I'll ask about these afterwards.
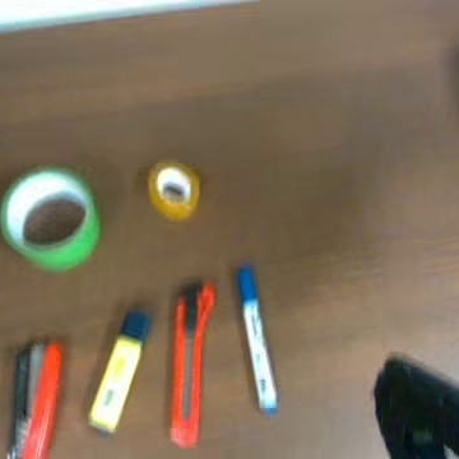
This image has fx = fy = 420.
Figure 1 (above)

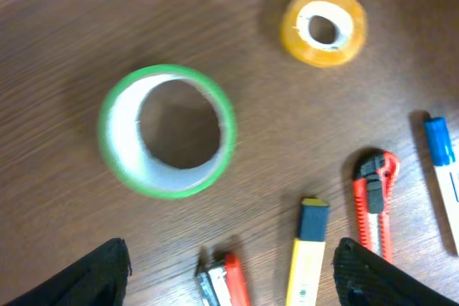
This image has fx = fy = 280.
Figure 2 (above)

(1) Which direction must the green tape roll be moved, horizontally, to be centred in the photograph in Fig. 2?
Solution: Right
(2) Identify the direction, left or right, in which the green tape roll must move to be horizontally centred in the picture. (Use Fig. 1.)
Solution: Right
